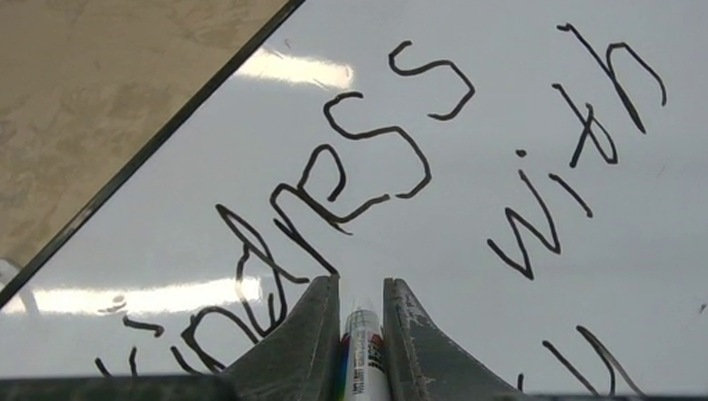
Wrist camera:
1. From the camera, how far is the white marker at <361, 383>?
About 0.106 m
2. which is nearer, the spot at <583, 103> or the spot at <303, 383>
The spot at <303, 383>
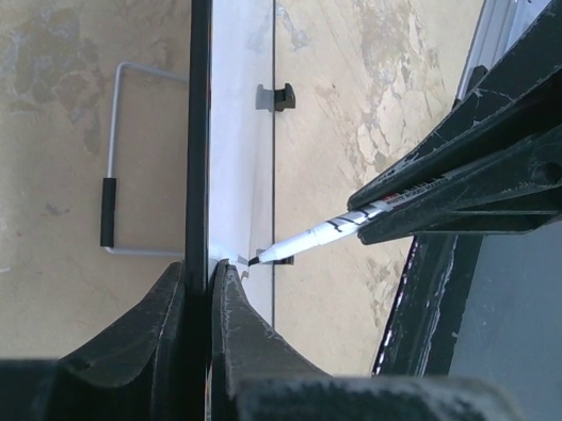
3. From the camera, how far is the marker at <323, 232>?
About 0.217 m
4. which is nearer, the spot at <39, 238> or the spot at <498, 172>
The spot at <498, 172>
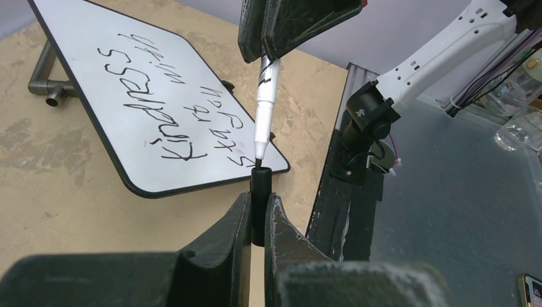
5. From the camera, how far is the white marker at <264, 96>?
About 0.139 m
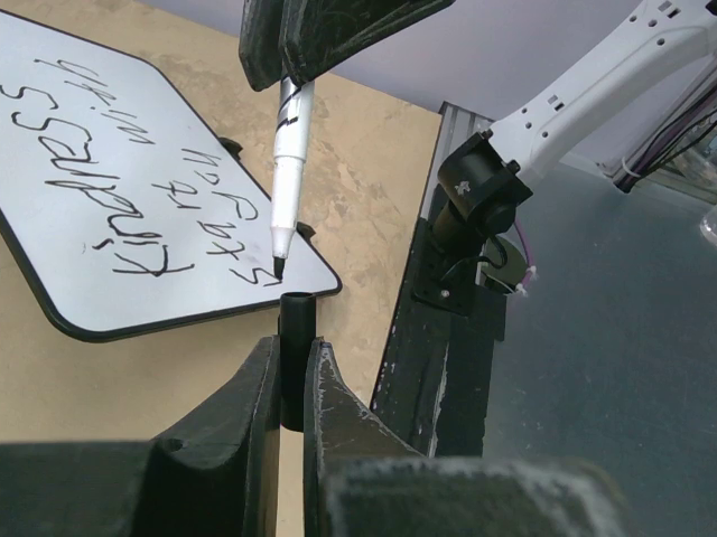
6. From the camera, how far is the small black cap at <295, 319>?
About 0.142 m
